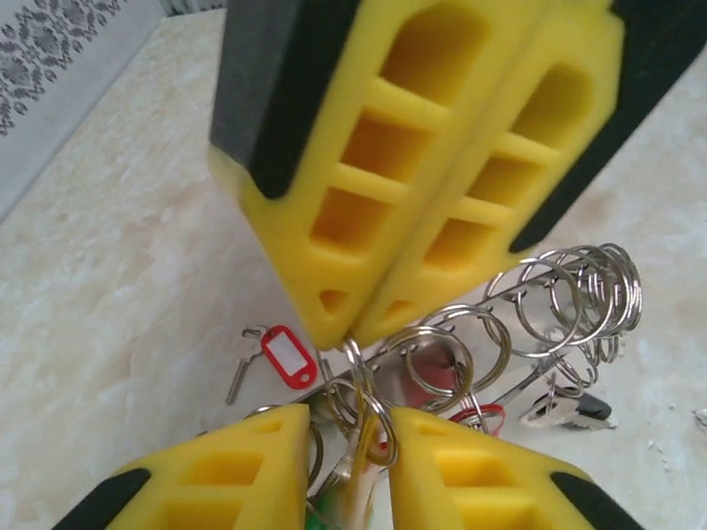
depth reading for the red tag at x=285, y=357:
27 cm
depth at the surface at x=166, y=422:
28 cm
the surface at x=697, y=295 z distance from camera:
23 cm
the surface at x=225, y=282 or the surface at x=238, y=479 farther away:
the surface at x=225, y=282
